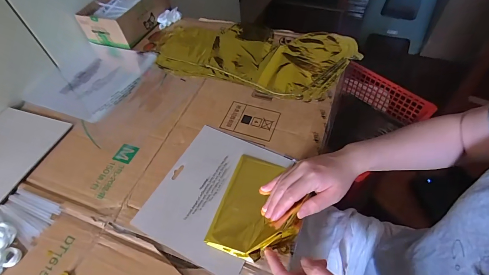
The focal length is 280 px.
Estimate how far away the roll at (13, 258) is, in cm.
36.3
